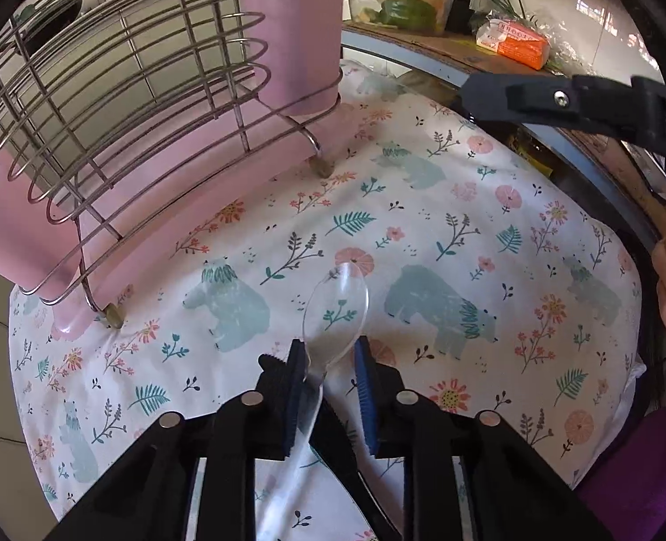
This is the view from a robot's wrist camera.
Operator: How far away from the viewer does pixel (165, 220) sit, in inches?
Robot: 5.5
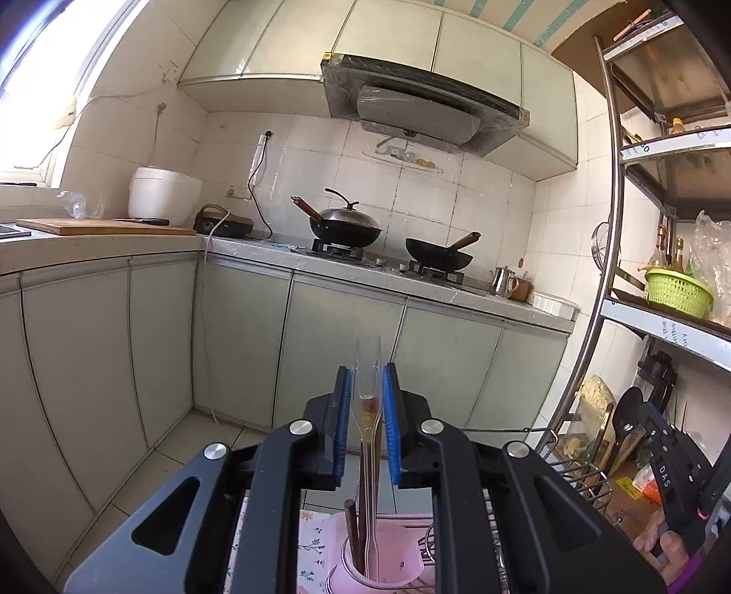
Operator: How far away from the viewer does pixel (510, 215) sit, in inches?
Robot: 57.2
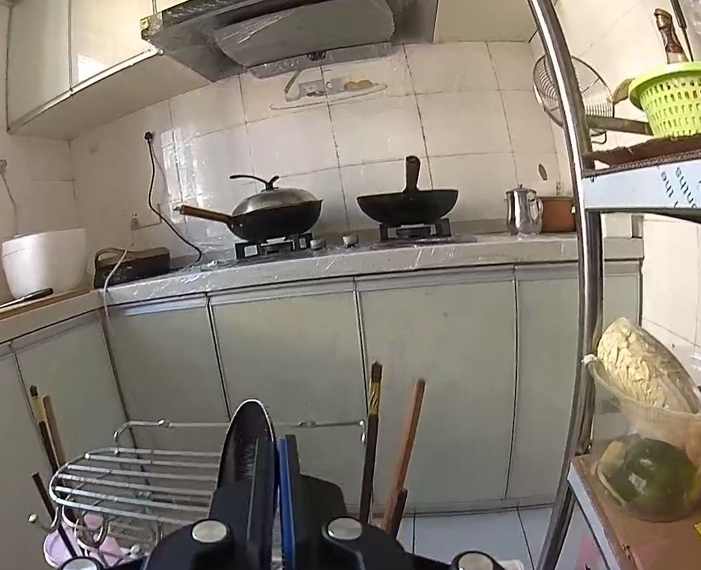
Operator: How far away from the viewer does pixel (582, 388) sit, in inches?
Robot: 20.6
